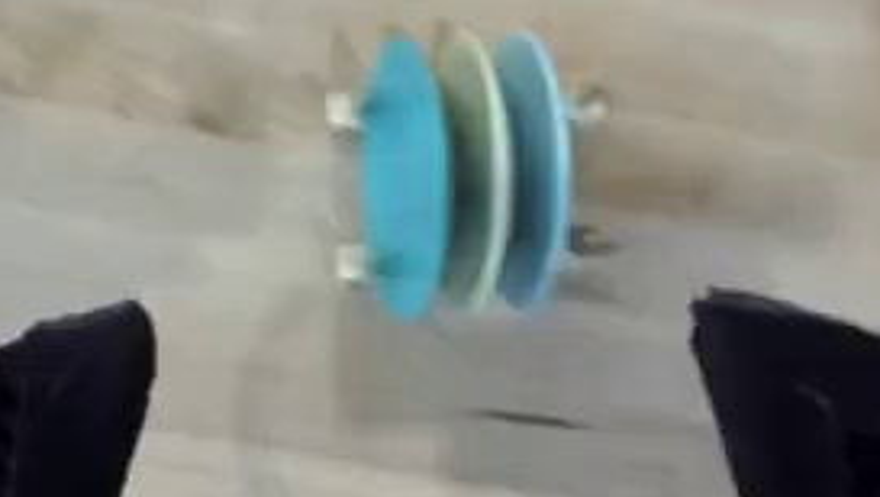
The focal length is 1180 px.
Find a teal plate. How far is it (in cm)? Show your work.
Location: (407, 143)
Edges: (407, 37), (407, 317)
Apparent span = 317 - 37 = 280 px
True span ~ 11.2 cm
Distance from the camera = focal length * true span / apparent span = 1180 * 11.2 / 280 = 47.2 cm
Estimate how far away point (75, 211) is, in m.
0.53
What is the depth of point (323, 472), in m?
0.54
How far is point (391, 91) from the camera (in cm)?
48.4
